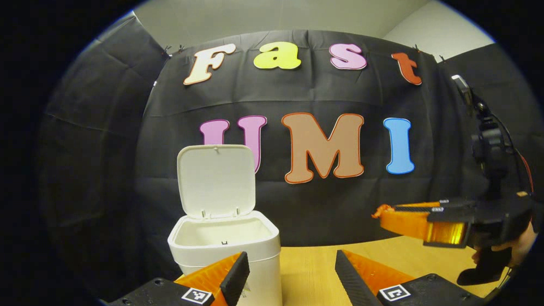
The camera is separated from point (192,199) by 14.3 inches.
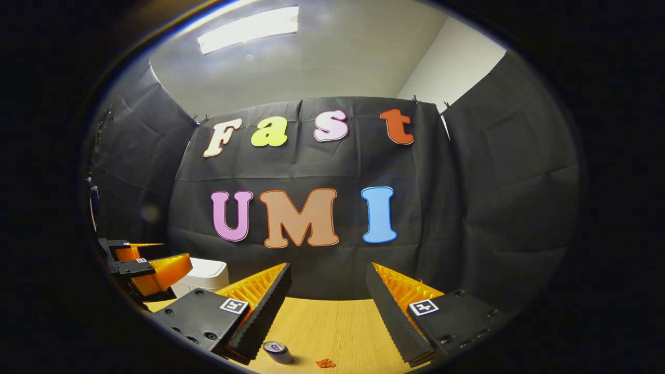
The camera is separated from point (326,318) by 21.6 inches.
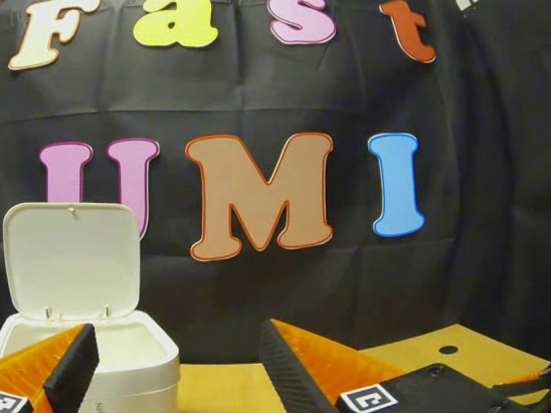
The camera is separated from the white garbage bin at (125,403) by 9.6 inches.
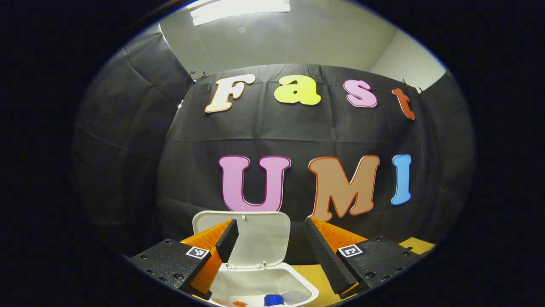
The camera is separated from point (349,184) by 17.2 inches.
